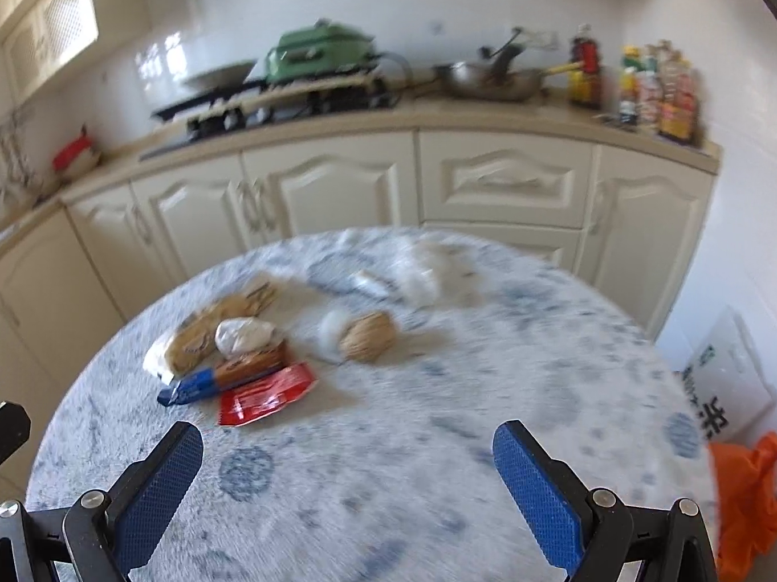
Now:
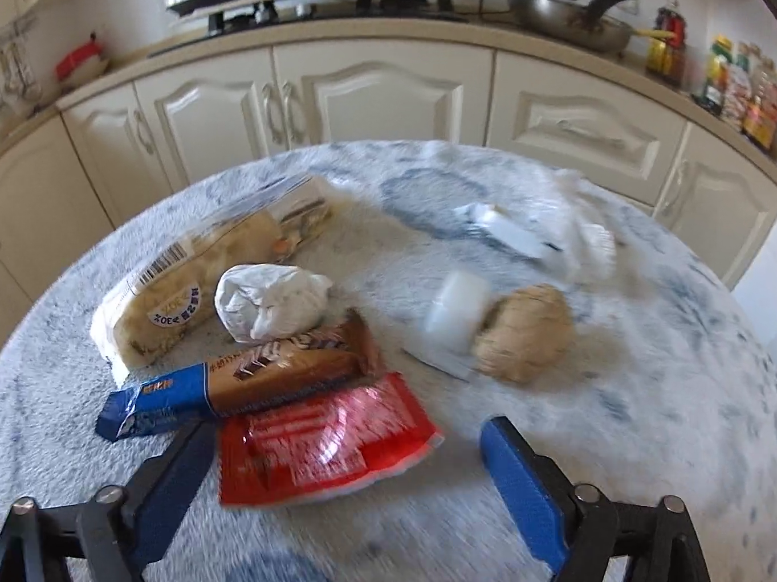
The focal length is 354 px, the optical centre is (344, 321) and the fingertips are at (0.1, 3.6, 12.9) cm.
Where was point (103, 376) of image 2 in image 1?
[155, 385]
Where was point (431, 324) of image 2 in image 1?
[321, 339]
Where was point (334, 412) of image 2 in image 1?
[272, 382]
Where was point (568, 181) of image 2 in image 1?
[431, 241]
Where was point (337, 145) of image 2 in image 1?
[285, 243]
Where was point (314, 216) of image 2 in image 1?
[264, 293]
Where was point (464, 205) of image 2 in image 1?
[353, 273]
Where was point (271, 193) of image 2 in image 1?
[241, 282]
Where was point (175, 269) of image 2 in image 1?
[194, 325]
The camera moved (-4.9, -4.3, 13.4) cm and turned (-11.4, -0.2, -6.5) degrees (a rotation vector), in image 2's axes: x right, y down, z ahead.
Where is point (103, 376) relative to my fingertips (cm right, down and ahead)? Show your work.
In image 1: (155, 385)
Lens distortion: significant, but it mostly cancels in the depth
Corrected for the turn = (155, 385) rotated by (11.4, 0.2, 6.5) degrees = (156, 293)
Shift in y = 293 − 376 = -83 px
Pixels from centre = 293 − 321 = -28 px
Depth = (focal length × move down − pixels from centre × move ahead) ÷ shift = (354 × (-4.3) − (-28) × 13.4) ÷ (-83) = (-1522.2 − (-375.2)) ÷ (-83) = -1147 ÷ (-83) = 13.8 cm
Right of the camera ≈ -11.5 cm
Down from the camera ≈ 2.6 cm
Offset = (right, down, depth) − fingertips = (-11.5, 2.6, 13.8) − (0.1, 3.6, 12.9) = (-11.6, -1.0, 0.9) cm
Is that point where the fingertips would close? no
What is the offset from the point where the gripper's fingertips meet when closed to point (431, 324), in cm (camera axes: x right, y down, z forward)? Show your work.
In image 1: (321, 339)
Lens distortion: small
Corrected for the turn = (321, 339) rotated by (11.4, 0.2, 6.5) degrees = (324, 266)
Shift in x = 324 − 431 = -107 px
Pixels from centre = 324 − 344 = -20 px
Depth = (focal length × move right − pixels from centre × move ahead) ÷ shift = (354 × (-4.9) − (-20) × 13.4) ÷ (-107) = (-1734.6 − (-268)) ÷ (-107) = -1466.6 ÷ (-107) = 13.7 cm
Right of the camera = (x − centre x) × depth ÷ focal length = (431 − 344) × 13.7 ÷ 354 = 3.4 cm
Down from the camera = (y − centre y) × depth ÷ focal length = (324 − 321) × 13.7 ÷ 354 = 0.1 cm
Offset = (right, down, depth) − fingertips = (3.4, 0.1, 13.7) − (0.1, 3.6, 12.9) = (3.3, -3.5, 0.8) cm
Is that point where the fingertips would close? no
